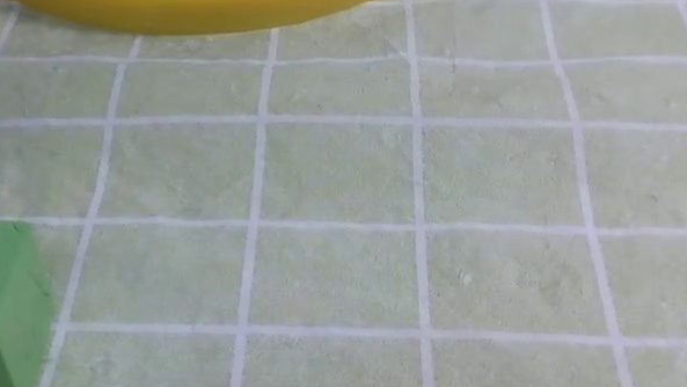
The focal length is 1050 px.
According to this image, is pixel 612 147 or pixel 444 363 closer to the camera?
pixel 444 363

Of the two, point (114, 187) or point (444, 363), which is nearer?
point (444, 363)

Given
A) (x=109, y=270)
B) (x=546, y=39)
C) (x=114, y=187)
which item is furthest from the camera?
(x=546, y=39)

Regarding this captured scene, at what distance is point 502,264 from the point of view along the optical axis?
294 mm

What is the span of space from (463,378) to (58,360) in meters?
0.10

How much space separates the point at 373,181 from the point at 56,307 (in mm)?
101

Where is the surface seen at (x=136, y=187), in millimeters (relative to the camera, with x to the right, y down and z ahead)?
(-63, -2, 316)

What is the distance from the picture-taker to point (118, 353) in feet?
0.89

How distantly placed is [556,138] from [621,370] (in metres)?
0.09

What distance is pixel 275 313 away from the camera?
0.28 m

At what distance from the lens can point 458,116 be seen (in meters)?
0.34

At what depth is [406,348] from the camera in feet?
0.90

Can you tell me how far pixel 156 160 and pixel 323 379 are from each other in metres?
0.10

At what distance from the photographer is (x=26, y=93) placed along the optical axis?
13.64 inches

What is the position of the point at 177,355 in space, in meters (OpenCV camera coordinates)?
(-0.043, 0.042, 0.270)

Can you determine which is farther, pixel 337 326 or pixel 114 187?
pixel 114 187

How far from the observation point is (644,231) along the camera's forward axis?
0.30m

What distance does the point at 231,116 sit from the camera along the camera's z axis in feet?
1.11

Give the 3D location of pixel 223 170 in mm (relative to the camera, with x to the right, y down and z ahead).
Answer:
(-37, -7, 321)

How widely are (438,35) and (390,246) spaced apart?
0.10 m

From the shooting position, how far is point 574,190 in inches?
12.46

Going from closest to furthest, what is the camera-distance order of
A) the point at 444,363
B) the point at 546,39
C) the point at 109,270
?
the point at 444,363, the point at 109,270, the point at 546,39

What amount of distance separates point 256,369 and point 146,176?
82mm
